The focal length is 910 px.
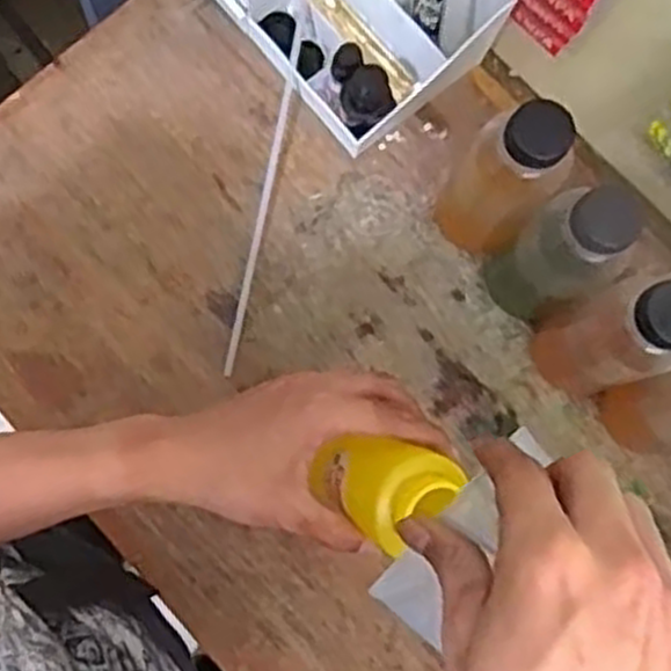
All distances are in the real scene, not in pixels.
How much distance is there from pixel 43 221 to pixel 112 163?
7.3cm

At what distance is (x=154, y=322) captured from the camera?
70.1 cm

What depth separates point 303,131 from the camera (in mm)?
728

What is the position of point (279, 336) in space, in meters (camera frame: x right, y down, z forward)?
(-0.045, 0.000, 0.709)

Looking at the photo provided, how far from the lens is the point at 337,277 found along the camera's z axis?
72.4 centimetres

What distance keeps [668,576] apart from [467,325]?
42.4cm

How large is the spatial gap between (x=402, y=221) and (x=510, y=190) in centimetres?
14.0

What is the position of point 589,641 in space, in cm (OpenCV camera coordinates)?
(7.5, 9.1, 28.2)

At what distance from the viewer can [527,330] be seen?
28.45 inches

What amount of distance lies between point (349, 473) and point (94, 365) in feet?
0.859

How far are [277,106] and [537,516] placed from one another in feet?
1.663

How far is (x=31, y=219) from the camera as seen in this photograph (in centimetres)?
70.3

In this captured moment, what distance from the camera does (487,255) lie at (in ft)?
2.363

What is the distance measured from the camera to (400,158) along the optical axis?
0.739 metres

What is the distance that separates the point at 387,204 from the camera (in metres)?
0.731

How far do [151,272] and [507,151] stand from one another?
28.9 centimetres

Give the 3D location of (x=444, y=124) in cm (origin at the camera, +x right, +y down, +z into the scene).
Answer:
(8.8, -17.4, 74.8)

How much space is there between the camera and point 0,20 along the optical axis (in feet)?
4.558
